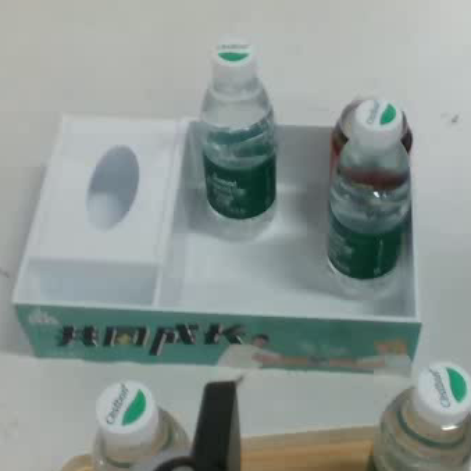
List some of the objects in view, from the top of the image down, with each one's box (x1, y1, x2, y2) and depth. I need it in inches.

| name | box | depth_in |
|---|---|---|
| clear plastic water bottle | [201, 40, 276, 239] | 24.5 |
| brown bottle | [329, 97, 413, 178] | 25.9 |
| clear plastic water bottle | [328, 99, 411, 296] | 23.3 |
| white and green storage box | [13, 117, 421, 374] | 24.7 |

